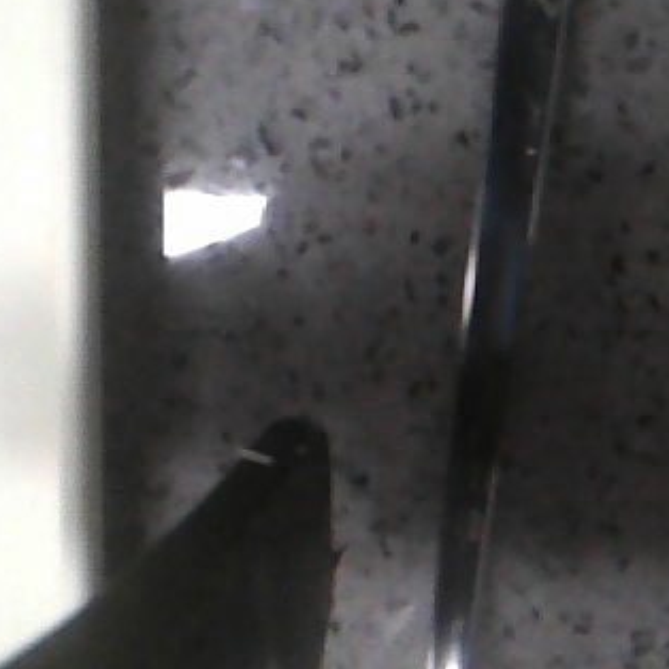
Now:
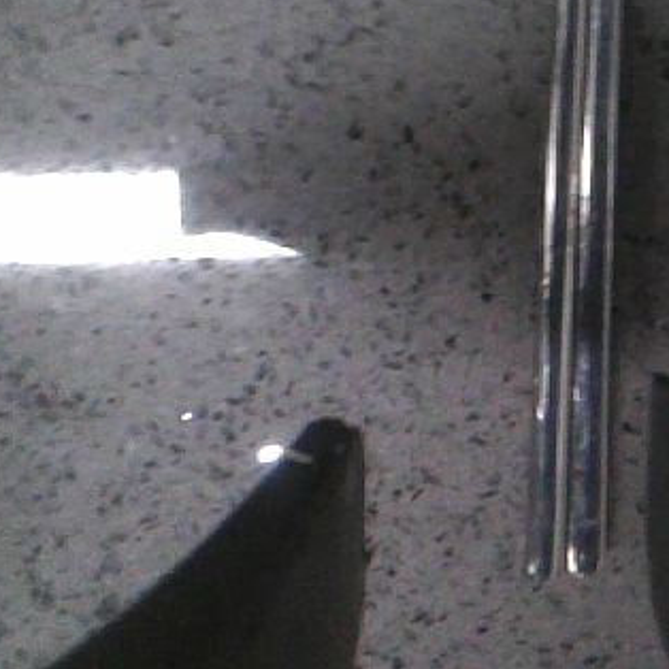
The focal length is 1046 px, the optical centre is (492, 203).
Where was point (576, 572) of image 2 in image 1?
out of view
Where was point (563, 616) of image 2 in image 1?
out of view
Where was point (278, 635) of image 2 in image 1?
on the gripper
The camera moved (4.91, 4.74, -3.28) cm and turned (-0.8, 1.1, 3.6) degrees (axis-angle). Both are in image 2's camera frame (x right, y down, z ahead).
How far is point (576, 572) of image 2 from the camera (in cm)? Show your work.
Match in image 1: out of view, so can't triangulate
Depth ~ 19.1 cm
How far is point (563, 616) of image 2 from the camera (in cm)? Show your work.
Match in image 1: out of view, so can't triangulate
Depth ~ 19.4 cm
